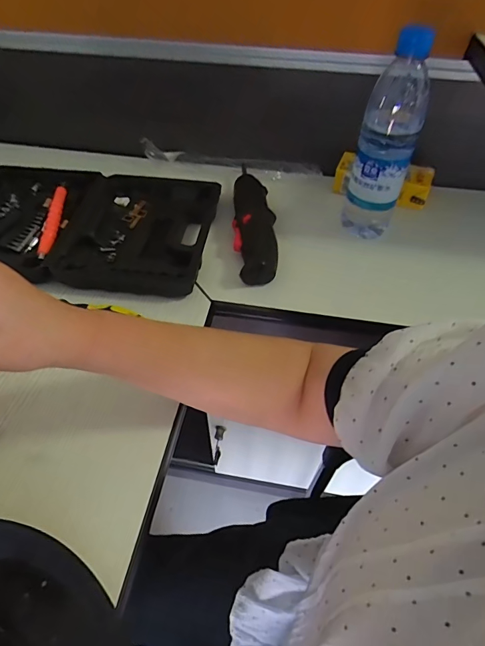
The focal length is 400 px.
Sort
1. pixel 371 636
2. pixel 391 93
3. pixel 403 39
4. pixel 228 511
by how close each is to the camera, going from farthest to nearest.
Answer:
pixel 228 511 → pixel 391 93 → pixel 403 39 → pixel 371 636

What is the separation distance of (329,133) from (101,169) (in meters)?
0.381

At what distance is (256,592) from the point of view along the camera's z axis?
0.433 metres

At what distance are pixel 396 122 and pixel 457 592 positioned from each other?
17.52 inches

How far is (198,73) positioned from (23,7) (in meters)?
0.358

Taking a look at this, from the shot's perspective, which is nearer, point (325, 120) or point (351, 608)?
point (351, 608)

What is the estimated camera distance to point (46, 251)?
1.570 ft

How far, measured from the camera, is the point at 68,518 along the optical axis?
1.046 feet

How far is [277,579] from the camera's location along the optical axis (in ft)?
1.386

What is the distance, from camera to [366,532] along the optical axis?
0.275 metres

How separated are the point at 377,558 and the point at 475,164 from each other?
1.842 feet

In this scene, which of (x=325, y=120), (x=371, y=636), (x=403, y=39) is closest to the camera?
(x=371, y=636)

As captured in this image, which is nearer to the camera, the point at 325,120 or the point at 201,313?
the point at 201,313

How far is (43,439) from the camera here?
0.351 m

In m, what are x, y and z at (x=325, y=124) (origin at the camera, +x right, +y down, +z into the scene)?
(0.126, -0.301, 0.610)

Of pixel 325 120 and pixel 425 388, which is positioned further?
pixel 325 120

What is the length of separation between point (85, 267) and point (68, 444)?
7.88 inches

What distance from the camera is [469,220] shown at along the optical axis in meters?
0.573

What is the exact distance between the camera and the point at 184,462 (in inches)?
38.87

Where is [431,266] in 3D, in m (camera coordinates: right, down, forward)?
(0.243, -0.073, 0.517)

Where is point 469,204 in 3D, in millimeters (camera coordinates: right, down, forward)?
(335, -174, 592)

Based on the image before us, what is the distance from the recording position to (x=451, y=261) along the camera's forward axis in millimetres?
520

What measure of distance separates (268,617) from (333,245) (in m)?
0.428
